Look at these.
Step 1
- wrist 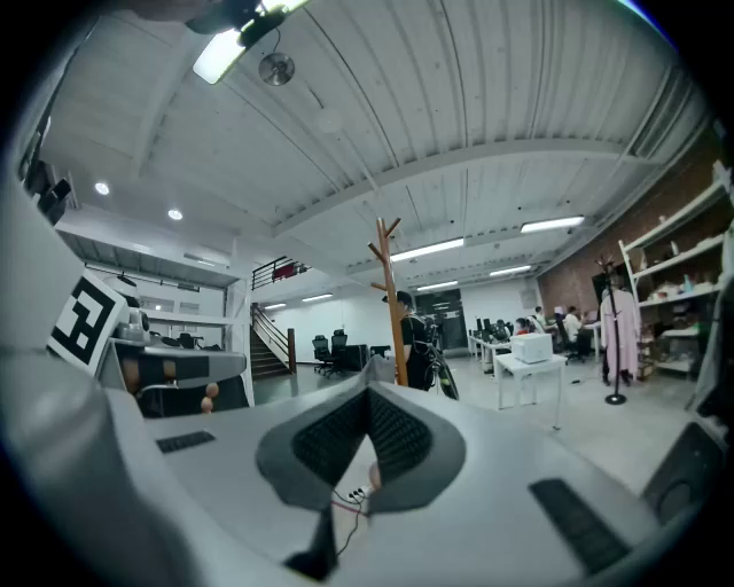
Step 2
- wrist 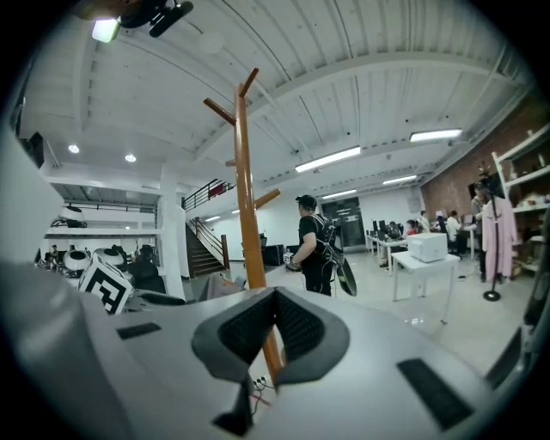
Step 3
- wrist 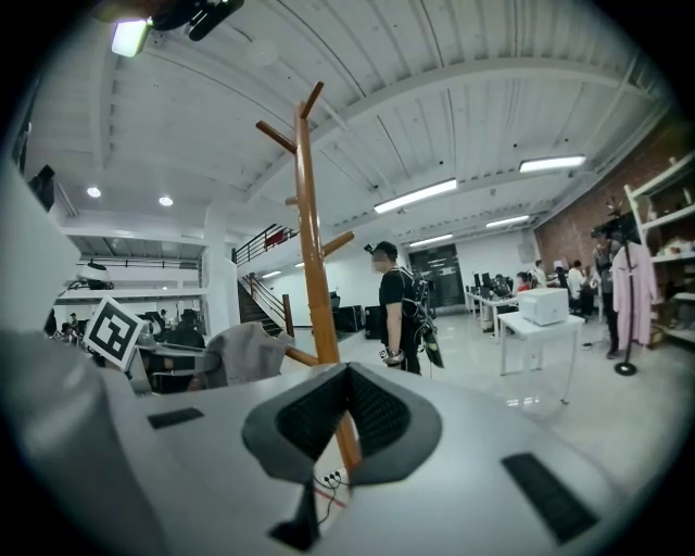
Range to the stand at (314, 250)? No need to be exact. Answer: About 0.2 m.
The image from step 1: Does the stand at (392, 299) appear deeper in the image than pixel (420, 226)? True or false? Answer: False.
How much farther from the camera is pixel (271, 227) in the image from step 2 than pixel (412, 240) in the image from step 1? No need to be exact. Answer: 1.6 m.
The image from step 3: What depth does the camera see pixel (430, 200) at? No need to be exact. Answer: About 2.5 m.
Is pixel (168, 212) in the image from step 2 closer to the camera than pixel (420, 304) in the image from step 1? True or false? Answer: True.
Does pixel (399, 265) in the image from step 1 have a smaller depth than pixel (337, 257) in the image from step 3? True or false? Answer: True.
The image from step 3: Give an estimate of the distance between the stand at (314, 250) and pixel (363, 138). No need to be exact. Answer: About 1.9 m.
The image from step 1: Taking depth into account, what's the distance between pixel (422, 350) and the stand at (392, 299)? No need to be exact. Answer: About 1.0 m.
